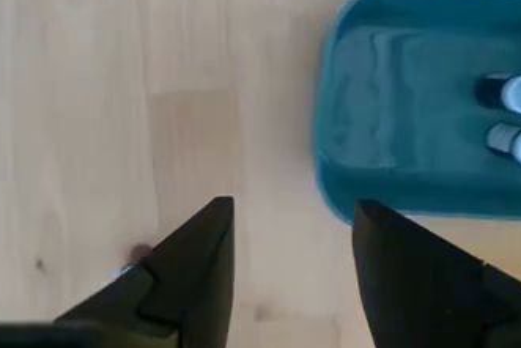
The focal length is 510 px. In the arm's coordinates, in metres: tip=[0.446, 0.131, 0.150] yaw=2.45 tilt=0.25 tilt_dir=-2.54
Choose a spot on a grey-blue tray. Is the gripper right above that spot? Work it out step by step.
Grey-blue tray: pixel (345, 123)
Where the gripper would land: (251, 132)
Error right in the image ≈ 0.050 m
Error up in the image ≈ 0.005 m
Image right, in the arm's axes = (cos(yaw), sin(yaw)) = (cos(2.45), sin(2.45)) = (-0.770, 0.638)
Image up, in the arm's axes = (-sin(yaw), cos(yaw)) = (-0.638, -0.770)
Move = error right × image right + error up × image up = 0.050 × (-0.770, 0.638) + 0.005 × (-0.638, -0.770) = (-0.042, 0.028) m
Goal = tip + move = (0.446, 0.131) + (-0.042, 0.028) = (0.404, 0.159) m
Length of the move = √((-0.042)² + 0.028²) = 0.050 m
Lined up (within 0.02 m)? 0.050 ≥ 0.02, so no
